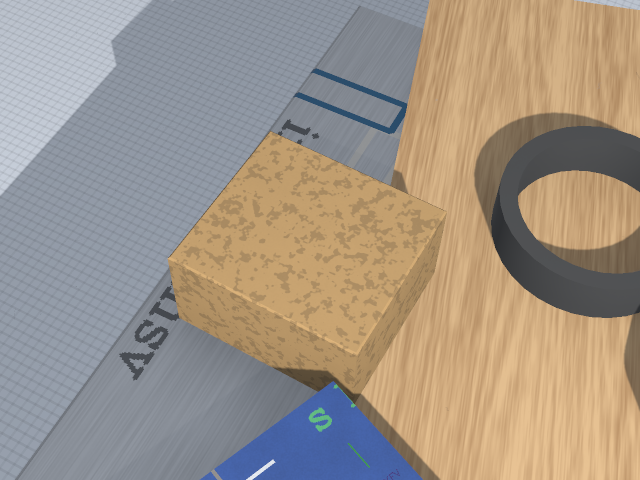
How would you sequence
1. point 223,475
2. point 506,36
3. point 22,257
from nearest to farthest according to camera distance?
1. point 223,475
2. point 506,36
3. point 22,257

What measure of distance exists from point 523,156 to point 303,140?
0.110 meters

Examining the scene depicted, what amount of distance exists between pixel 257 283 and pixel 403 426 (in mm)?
87

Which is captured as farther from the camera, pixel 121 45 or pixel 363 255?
pixel 121 45

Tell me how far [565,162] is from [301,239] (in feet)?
0.508

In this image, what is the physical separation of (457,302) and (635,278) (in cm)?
7.7

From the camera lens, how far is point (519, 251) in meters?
0.436

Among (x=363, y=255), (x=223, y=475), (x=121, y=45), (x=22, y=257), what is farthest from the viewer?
(x=121, y=45)

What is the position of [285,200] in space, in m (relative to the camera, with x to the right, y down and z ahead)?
(-0.014, -0.017, 0.414)

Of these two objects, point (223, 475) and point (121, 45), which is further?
point (121, 45)

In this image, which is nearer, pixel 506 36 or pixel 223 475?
pixel 223 475

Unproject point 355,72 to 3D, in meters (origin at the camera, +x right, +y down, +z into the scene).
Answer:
(0.019, -0.089, 0.526)

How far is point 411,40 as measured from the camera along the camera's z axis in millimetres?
541

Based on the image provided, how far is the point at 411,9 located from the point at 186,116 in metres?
0.393

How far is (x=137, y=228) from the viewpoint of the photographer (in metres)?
1.263

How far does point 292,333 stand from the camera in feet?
1.273

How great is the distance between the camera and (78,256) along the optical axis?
123.7cm

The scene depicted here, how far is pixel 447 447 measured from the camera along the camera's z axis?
405 mm

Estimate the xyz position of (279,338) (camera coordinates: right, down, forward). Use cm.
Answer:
(-1.6, 4.0, 39.8)

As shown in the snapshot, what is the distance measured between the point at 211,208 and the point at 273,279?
44 mm

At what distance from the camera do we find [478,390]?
0.420m

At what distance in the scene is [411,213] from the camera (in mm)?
411

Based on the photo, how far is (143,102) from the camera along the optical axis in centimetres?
138.6
